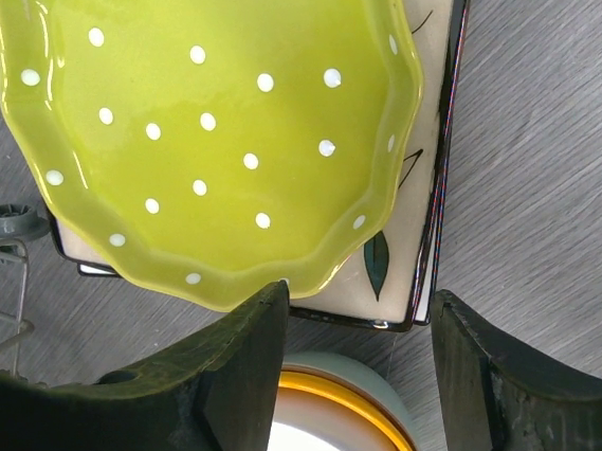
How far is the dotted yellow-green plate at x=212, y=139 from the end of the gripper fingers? 11.2 centimetres
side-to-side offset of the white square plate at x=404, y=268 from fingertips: right: 2.1 centimetres
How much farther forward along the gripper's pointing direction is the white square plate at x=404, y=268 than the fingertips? 4.7 centimetres
